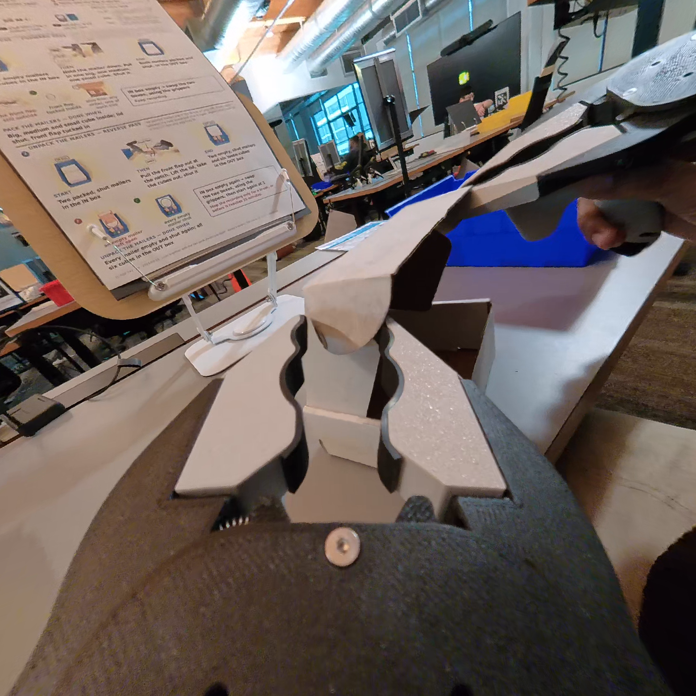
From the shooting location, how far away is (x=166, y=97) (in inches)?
15.19

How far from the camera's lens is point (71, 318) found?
4.978 feet

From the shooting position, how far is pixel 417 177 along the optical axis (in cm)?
271.1

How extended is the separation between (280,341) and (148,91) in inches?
19.05

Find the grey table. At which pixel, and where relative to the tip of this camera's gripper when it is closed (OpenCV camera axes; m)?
(113, 406), offset (-0.355, 0.104, 0.290)

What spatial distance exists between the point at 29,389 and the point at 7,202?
11.664 ft

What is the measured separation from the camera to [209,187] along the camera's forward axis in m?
0.386

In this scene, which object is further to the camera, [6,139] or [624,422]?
[6,139]

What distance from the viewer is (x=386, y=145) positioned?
1298mm

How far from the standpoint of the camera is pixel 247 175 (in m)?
0.411

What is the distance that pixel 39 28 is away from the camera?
0.357 metres

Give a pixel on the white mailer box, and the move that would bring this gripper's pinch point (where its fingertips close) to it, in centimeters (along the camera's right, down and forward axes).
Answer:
(376, 278), offset (1.2, -1.4, -3.2)

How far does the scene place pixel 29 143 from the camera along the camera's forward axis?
0.316m

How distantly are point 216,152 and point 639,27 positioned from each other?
1689 millimetres

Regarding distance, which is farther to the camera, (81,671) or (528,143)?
(528,143)

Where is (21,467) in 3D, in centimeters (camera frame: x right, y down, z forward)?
(-42.4, 15.6, 37.9)

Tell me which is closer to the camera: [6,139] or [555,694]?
[555,694]

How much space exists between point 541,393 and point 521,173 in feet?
0.513

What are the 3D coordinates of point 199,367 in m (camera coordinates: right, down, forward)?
(-0.231, 0.031, 0.454)
